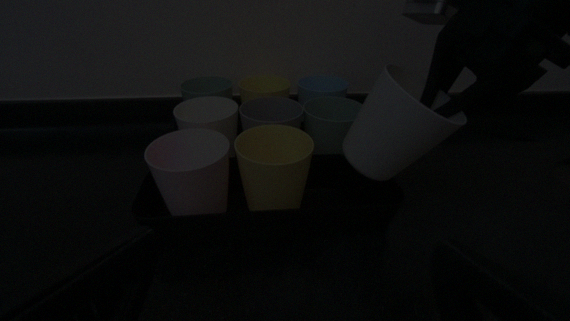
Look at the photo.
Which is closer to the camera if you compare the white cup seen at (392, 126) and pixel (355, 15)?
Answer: The white cup seen at (392, 126) is in front.
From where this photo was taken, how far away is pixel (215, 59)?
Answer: Looks like 18.1 inches.
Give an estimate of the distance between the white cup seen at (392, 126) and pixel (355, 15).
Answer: Roughly 12.0 inches.
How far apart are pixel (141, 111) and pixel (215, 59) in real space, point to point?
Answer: approx 6.1 inches
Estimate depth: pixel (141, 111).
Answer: Around 19.4 inches.
